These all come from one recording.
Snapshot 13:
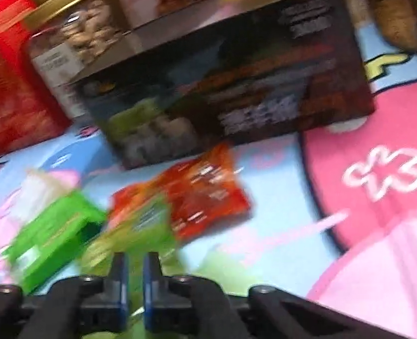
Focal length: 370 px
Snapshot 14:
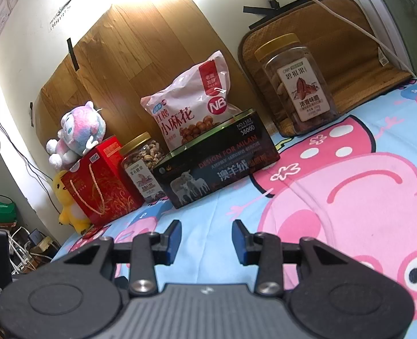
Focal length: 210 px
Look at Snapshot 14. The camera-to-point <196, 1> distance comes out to 41 centimetres.
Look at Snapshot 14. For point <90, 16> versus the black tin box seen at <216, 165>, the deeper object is point <90, 16>.
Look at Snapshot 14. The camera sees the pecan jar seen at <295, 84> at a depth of 31 centimetres.
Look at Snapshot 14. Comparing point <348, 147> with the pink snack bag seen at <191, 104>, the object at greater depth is the pink snack bag seen at <191, 104>.
